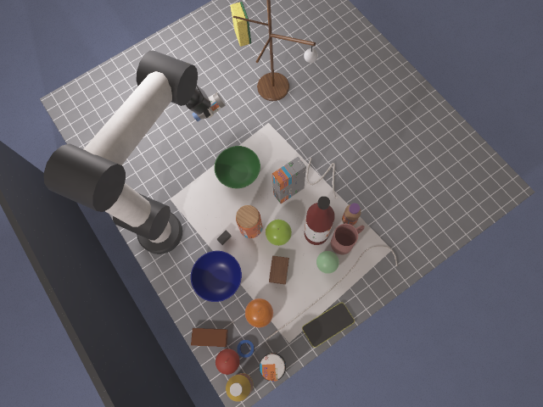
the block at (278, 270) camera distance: 1.31m
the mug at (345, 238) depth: 1.35m
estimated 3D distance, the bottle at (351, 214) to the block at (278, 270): 0.27m
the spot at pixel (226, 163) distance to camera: 1.44m
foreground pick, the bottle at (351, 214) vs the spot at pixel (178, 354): the bottle at (351, 214)
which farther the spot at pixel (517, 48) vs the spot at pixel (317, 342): the spot at pixel (517, 48)
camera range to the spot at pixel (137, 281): 2.00m
